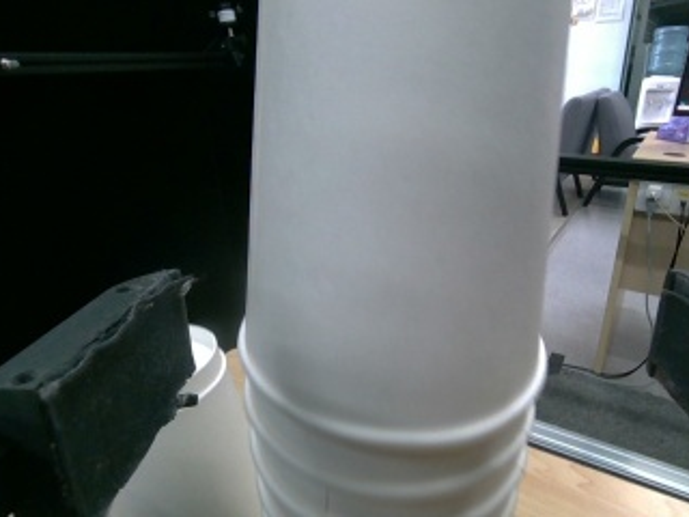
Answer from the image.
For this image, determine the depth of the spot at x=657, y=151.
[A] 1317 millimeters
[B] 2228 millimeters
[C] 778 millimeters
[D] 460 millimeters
[A]
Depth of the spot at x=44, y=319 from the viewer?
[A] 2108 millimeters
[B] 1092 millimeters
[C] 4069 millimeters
[B]
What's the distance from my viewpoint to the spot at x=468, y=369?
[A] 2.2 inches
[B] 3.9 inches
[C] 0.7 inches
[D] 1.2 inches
[B]
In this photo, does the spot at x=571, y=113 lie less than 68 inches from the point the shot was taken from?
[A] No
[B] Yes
[A]
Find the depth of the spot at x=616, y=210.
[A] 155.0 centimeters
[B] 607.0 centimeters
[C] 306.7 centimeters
[C]
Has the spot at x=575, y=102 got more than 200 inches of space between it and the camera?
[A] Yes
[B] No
[B]
